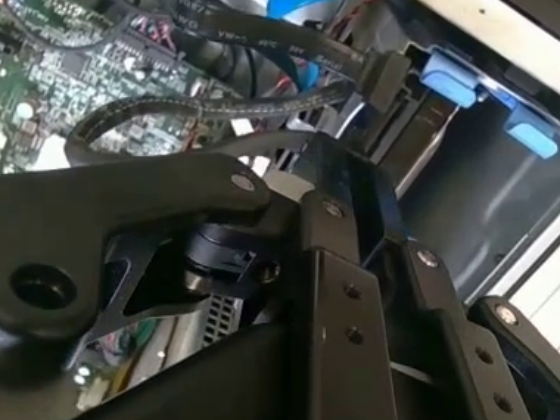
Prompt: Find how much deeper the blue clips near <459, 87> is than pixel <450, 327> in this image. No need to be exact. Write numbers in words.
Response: six centimetres

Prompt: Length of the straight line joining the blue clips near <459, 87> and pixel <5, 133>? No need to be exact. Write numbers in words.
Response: twenty-seven centimetres

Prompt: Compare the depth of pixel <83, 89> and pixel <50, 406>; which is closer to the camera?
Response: pixel <50, 406>

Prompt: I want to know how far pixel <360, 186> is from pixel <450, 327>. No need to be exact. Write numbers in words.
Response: six centimetres

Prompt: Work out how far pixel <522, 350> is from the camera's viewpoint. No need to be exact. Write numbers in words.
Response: eleven centimetres

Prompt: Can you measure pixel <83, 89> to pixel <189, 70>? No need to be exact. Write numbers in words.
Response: six centimetres

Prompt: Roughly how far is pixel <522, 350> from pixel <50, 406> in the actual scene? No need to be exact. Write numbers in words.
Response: eight centimetres

